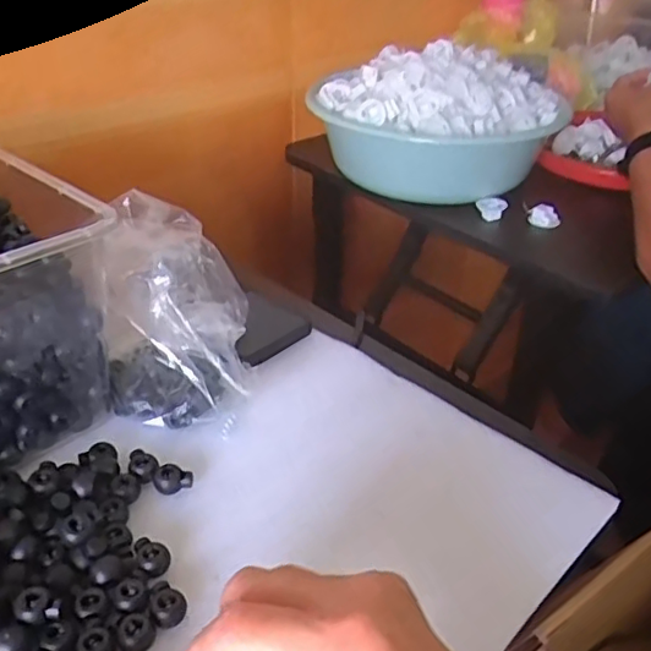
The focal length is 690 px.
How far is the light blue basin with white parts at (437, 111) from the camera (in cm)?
79.0
